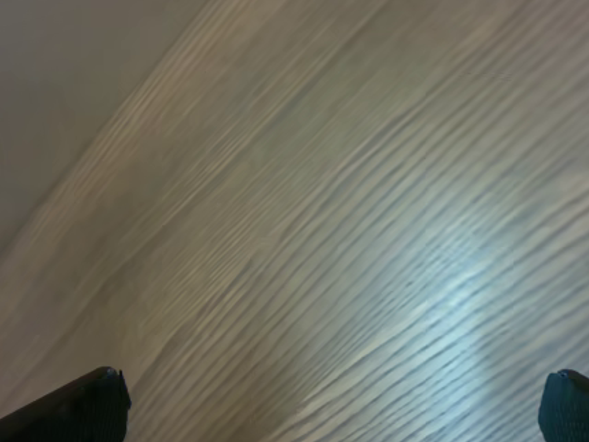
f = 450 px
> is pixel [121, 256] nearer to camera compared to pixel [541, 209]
No
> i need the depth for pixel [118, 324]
45.2 cm
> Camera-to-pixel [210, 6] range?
46.8 cm
